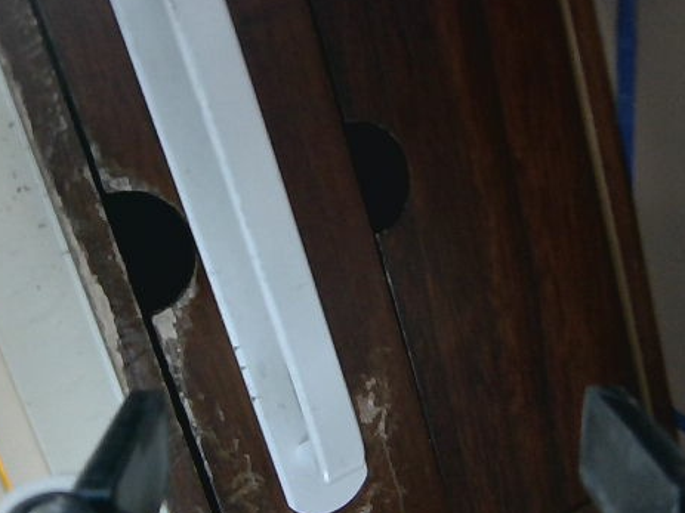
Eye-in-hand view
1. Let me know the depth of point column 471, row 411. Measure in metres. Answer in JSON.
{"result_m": 0.265}
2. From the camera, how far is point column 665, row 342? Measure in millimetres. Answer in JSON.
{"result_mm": 304}
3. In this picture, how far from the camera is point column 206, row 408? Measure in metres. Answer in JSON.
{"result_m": 0.221}
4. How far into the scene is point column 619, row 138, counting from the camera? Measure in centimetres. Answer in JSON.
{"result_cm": 27.6}
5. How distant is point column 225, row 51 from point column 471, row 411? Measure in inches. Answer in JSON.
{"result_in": 6.4}
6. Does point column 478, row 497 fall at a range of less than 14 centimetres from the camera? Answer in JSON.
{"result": false}
